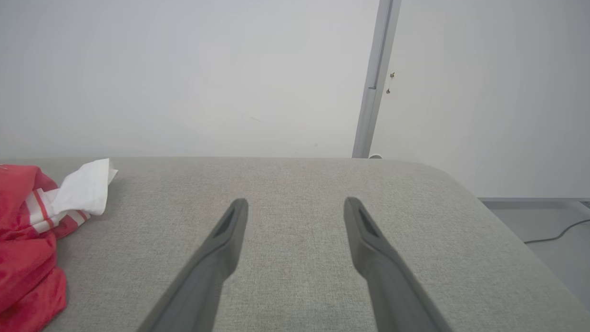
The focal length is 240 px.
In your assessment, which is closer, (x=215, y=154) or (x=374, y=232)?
(x=374, y=232)

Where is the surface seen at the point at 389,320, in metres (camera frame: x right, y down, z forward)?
(0.025, 0.041, 0.062)

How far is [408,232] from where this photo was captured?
11.06 inches

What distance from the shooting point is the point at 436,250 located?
0.26 meters

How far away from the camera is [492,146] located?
69.8 centimetres

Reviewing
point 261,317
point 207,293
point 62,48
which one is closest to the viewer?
point 207,293

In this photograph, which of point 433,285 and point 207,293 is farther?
point 433,285

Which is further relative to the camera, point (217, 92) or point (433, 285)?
point (217, 92)

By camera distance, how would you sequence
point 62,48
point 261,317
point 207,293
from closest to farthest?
point 207,293, point 261,317, point 62,48

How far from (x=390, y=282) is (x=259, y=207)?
243mm

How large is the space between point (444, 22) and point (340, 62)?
24.4 centimetres

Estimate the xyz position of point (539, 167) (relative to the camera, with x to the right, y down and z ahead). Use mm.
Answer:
(810, 4, 764)

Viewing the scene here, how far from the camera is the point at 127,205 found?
0.957 ft

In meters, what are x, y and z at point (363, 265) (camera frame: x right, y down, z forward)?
(0.024, 0.034, 0.082)

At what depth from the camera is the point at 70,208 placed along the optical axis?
23.1cm

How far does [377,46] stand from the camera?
520 mm

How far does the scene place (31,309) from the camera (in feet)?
0.55

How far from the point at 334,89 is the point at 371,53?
109mm

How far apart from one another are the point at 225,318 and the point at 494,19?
2.483 feet

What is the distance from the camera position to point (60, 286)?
0.634 ft

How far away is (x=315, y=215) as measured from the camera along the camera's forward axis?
0.29m

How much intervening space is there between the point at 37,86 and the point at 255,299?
666 mm

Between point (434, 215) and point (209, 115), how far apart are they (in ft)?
1.62
